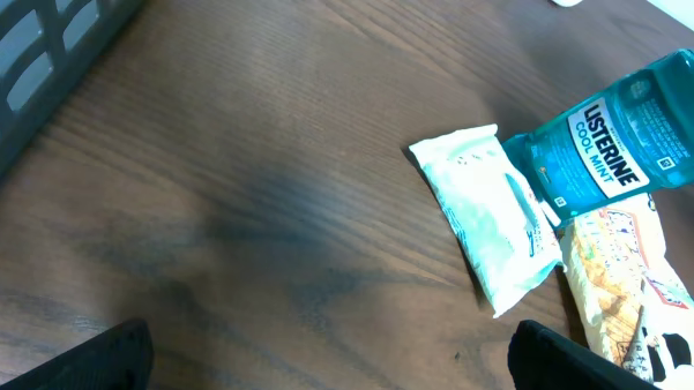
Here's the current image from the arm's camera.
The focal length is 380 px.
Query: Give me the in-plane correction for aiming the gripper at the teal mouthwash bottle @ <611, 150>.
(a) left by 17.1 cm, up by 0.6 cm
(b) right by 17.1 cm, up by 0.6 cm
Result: b
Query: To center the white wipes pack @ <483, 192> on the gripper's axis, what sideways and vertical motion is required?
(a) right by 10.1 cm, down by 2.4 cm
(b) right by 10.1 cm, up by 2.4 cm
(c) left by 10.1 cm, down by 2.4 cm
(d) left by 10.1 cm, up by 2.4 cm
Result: a
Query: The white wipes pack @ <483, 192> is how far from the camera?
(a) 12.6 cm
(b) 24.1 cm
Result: b
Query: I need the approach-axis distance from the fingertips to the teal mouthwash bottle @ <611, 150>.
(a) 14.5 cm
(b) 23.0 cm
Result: a
